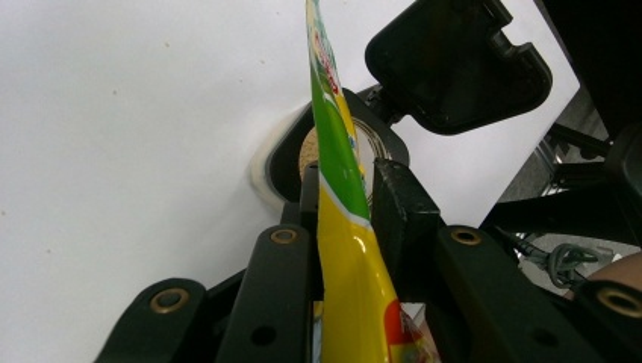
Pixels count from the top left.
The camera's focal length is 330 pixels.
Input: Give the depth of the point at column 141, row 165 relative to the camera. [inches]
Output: I'd estimate 8.8in.
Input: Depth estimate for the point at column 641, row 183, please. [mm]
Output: About 320mm.
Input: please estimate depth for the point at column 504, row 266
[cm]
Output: 6.4cm.
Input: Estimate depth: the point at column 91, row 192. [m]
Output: Close to 0.212m.
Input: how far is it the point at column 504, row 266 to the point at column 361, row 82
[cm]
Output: Straight line: 24.5cm.
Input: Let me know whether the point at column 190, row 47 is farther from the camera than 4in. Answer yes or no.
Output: yes
